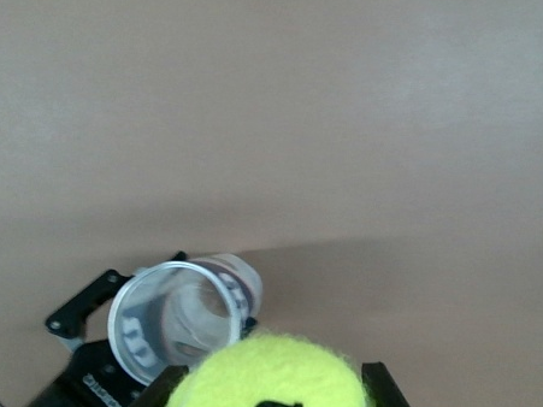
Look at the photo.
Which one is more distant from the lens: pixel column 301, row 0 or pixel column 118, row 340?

In terms of distance to the camera, between pixel column 301, row 0 and pixel column 118, row 340 the larger belongs to pixel column 301, row 0.

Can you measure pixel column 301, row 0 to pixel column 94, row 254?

Between pixel column 301, row 0 and pixel column 94, row 254, the distance is 33.1 cm.

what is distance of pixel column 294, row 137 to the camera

In camera coordinates, pixel column 294, row 137 has a depth of 46.4 cm.

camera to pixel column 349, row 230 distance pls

In this image, the depth of pixel column 349, row 230 is roughly 47.0 cm.

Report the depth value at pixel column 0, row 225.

Seen from the camera, pixel column 0, row 225 lies at a depth of 50.4 cm.

